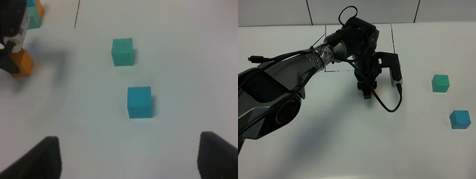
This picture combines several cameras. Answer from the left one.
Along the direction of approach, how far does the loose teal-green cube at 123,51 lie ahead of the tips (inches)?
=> 12.6 in.
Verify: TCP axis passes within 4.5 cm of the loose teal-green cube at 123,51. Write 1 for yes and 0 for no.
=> 1
